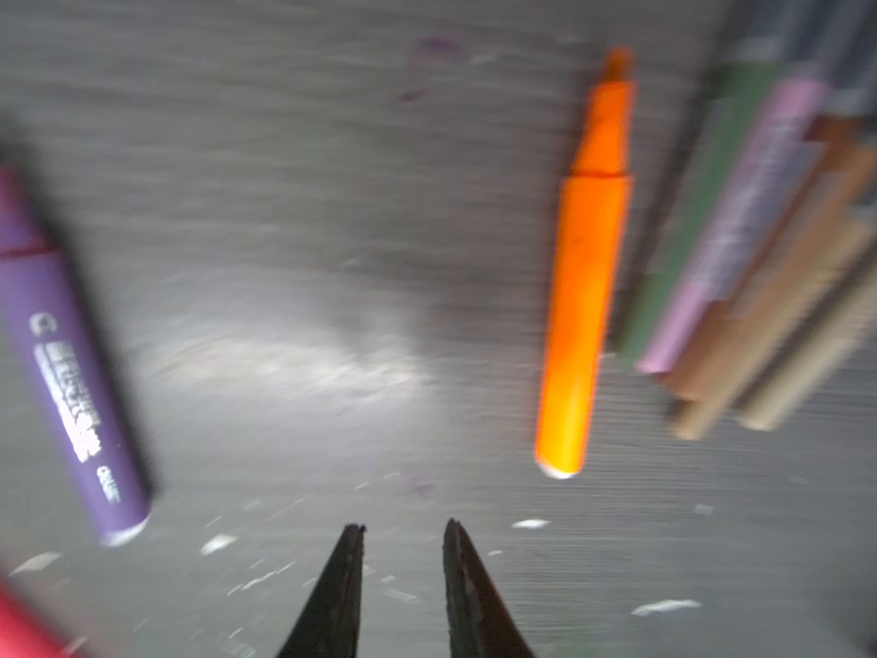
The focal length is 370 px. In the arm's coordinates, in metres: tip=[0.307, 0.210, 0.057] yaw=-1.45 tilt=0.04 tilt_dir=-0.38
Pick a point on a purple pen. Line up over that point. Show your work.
Purple pen: pixel (26, 272)
Going straight down, the gripper lands at: (401, 422)
Offset right in the picture ≈ -0.100 m
Offset up in the picture ≈ 0.057 m
Picture right, in the arm's axes = (cos(yaw), sin(yaw)) = (cos(-1.45), sin(-1.45)) = (0.121, -0.993)
Picture up, in the arm's axes = (-sin(yaw), cos(yaw)) = (0.993, 0.121)
Move = offset right × picture right + offset up × picture up = -0.100 × (0.121, -0.993) + 0.057 × (0.993, 0.121) = (0.045, 0.106) m
Target = tip + move = (0.307, 0.210) + (0.045, 0.106) = (0.352, 0.316) m
Length of the move = √(0.045² + 0.106²) = 0.115 m
Lined up already (within 0.02 m)? 0.115 ≥ 0.02, so no
